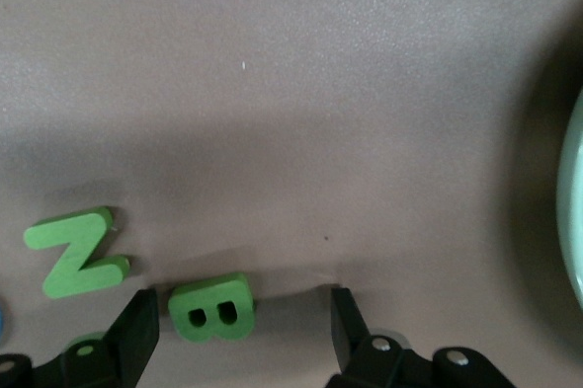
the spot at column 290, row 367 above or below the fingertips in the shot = below
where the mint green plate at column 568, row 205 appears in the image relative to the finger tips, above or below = above
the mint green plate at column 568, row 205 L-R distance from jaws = 0.105 metres right
